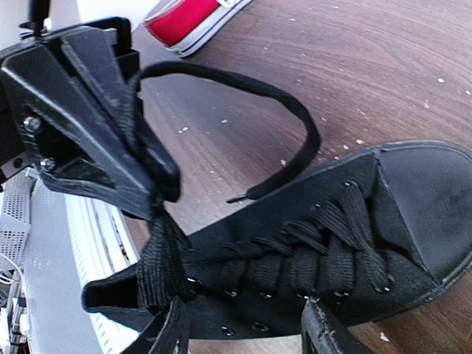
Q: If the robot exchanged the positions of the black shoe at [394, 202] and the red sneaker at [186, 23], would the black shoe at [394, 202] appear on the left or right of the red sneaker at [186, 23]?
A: left
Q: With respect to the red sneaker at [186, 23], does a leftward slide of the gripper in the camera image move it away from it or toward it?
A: toward it
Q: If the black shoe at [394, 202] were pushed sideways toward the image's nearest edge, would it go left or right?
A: right
